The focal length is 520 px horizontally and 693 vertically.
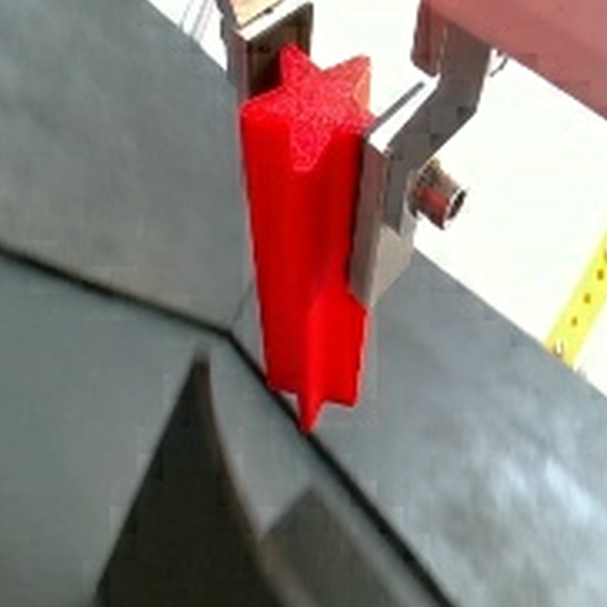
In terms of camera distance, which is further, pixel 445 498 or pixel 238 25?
pixel 445 498

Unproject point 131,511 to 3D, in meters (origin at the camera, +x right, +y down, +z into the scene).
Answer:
(-0.059, 0.053, 0.174)

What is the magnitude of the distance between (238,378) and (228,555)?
282mm

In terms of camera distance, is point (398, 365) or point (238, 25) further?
point (398, 365)

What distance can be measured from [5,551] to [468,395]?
0.342 meters

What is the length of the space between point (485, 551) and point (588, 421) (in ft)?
0.411

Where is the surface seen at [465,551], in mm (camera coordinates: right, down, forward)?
(107, 123, 344)

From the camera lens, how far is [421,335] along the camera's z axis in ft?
1.508

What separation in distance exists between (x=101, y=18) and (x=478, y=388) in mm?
372

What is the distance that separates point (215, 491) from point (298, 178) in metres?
0.077

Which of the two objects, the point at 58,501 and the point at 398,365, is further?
the point at 398,365

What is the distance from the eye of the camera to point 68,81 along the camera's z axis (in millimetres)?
375

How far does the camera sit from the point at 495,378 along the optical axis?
0.428 meters

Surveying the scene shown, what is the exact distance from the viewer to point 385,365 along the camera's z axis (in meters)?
0.442

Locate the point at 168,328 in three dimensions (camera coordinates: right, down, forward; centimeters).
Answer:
(-10.7, 1.5, 41.1)

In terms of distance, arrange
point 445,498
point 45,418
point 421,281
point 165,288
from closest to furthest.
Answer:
point 45,418, point 445,498, point 165,288, point 421,281

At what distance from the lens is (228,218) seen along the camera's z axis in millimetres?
494

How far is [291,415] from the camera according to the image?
42.7 cm

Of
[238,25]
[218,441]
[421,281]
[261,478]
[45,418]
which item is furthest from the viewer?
[421,281]

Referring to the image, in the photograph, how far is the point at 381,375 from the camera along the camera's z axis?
0.436m

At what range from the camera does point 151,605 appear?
0.535 ft

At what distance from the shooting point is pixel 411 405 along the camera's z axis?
417 millimetres

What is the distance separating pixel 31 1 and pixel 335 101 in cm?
33.2
